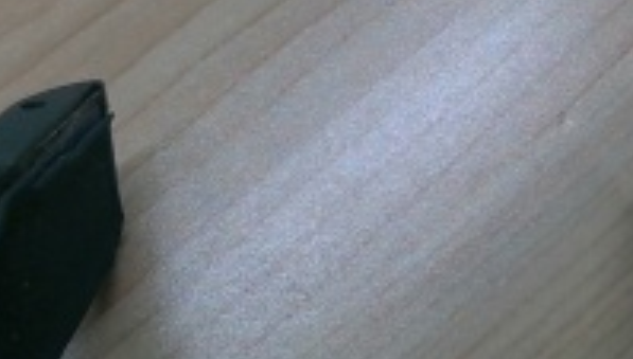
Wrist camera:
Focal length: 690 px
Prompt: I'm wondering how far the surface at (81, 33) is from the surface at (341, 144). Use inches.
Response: The distance is about 2 inches.

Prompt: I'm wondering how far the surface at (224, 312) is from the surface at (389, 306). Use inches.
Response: The distance is about 1 inch.

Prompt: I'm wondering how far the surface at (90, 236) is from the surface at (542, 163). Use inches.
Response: The distance is about 3 inches.

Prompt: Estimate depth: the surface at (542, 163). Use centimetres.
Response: That's 11 centimetres.

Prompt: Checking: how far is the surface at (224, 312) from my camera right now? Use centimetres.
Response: Maybe 10 centimetres.

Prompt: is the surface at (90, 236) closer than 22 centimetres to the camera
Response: Yes.

